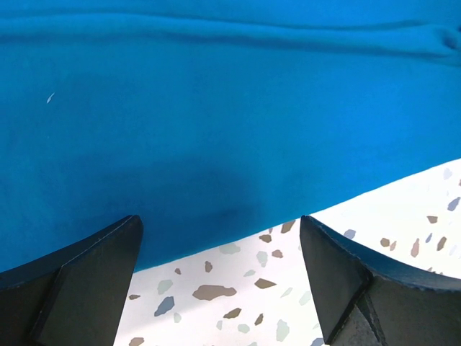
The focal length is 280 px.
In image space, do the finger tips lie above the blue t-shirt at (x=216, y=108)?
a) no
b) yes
a)
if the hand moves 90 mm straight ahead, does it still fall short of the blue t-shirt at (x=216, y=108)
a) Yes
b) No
b)
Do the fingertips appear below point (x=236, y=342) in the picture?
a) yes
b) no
b)
